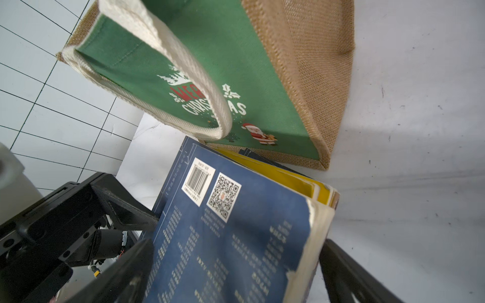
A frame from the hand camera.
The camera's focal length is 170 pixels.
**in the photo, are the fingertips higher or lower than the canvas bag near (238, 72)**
lower

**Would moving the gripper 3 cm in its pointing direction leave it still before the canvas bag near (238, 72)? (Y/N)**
Y

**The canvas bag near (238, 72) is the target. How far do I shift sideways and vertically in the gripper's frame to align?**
right: 0.1 cm / up: 8.1 cm

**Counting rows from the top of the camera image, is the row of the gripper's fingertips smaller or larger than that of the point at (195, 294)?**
smaller

